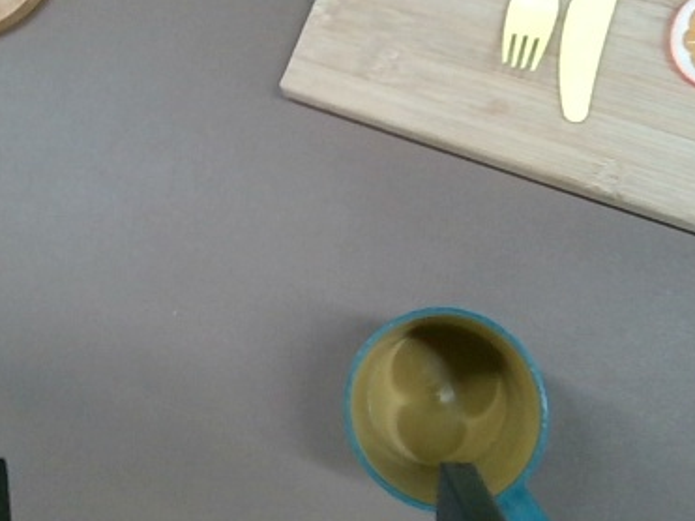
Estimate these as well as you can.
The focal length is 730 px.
which way to nudge the arm for the cup at (450, 409), left or right
Reply in plain English. Answer: The cup at (450, 409)? right.
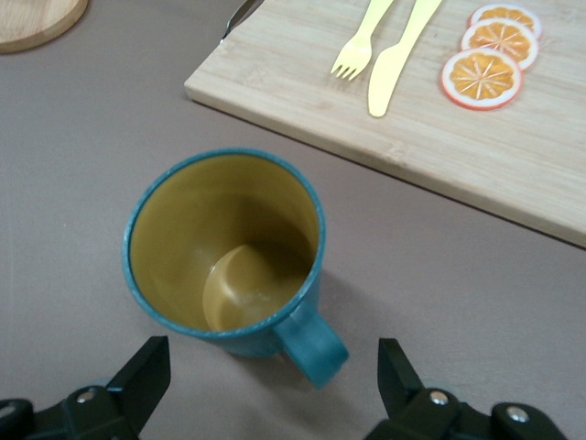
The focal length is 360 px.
which way to nudge the arm for the handle at (311, 344), left or right
Reply in plain English. Answer: The handle at (311, 344)? right.
